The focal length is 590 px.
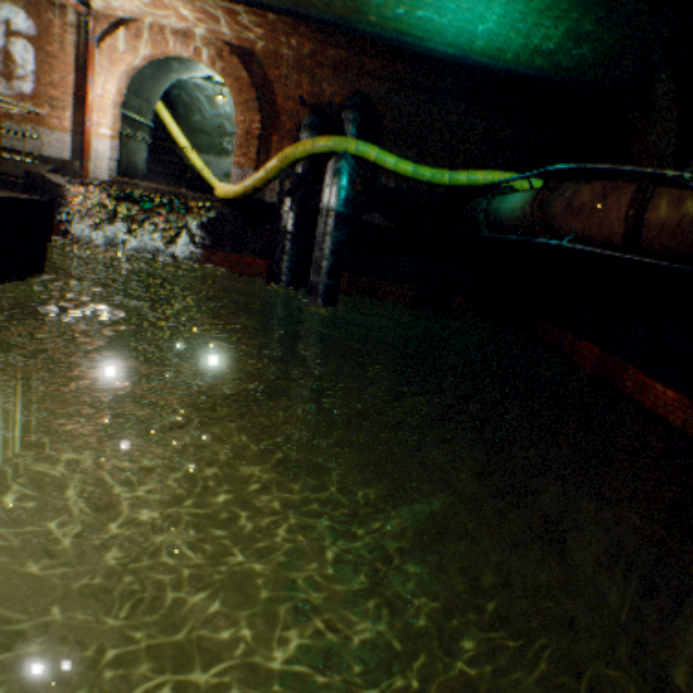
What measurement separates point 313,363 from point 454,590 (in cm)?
570

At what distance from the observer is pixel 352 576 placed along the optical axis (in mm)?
10207

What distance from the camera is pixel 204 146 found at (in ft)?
88.5

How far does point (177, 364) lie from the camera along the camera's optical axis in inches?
642

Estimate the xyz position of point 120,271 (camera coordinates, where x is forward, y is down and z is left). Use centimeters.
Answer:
(1603, -182, 552)

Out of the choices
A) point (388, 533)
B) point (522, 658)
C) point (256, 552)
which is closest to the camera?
point (522, 658)

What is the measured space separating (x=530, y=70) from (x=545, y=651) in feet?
36.2

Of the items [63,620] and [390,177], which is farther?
[390,177]

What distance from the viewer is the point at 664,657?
7.15 metres

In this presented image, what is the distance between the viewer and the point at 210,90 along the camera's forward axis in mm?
25277

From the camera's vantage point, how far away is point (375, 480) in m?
14.0

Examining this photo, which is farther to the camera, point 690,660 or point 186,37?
point 186,37

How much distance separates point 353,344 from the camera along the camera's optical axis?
52.9ft

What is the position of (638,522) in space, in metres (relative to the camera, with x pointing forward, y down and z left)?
(8.02, 2.63, -4.34)

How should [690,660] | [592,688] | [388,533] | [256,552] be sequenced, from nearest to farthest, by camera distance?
[690,660]
[592,688]
[256,552]
[388,533]

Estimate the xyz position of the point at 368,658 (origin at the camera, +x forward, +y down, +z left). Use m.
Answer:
(8.32, 4.55, -0.34)

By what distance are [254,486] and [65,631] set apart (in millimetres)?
5553

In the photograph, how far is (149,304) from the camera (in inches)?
637

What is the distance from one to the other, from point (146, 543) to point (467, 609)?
18.1 ft

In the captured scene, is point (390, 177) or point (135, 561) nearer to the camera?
point (135, 561)

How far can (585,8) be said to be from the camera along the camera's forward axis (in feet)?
31.5

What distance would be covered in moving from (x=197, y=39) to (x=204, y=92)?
9188 mm

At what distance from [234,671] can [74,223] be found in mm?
11685
